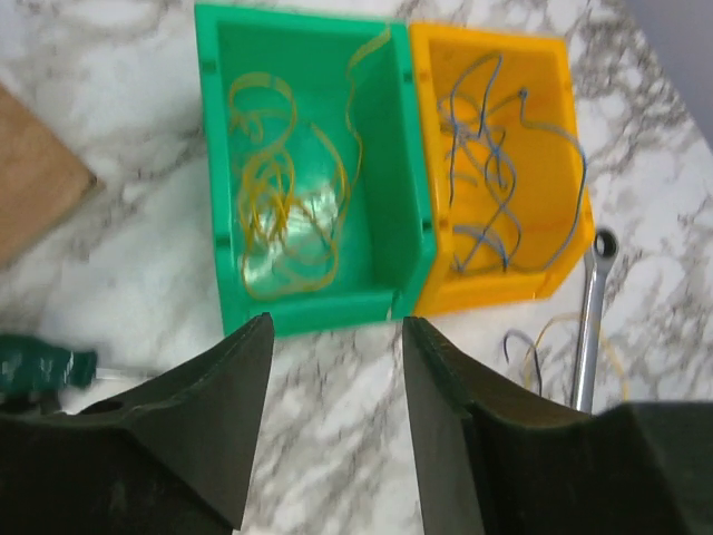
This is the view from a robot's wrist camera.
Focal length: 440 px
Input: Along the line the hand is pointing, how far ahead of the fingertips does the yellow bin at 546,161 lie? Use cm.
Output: 17.7
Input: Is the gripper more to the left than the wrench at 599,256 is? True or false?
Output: true
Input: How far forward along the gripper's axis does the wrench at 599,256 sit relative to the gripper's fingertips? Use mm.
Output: 174
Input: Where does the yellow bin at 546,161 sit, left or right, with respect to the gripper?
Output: right
